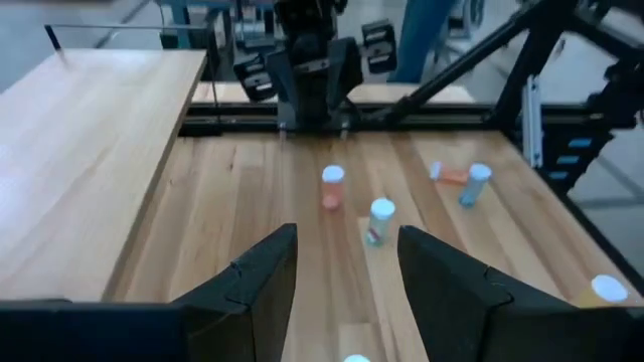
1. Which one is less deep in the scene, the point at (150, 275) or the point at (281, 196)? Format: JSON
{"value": "point at (150, 275)"}
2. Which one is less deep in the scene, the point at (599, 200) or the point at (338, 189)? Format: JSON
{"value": "point at (338, 189)"}
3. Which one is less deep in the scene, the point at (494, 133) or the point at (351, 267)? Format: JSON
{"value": "point at (351, 267)"}
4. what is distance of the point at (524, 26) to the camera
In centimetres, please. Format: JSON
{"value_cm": 48.6}
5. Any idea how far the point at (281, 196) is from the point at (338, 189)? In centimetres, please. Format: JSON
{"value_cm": 9.0}
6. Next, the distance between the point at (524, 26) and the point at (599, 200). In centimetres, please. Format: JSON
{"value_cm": 172.3}
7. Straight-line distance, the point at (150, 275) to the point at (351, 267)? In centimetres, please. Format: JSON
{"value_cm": 22.8}
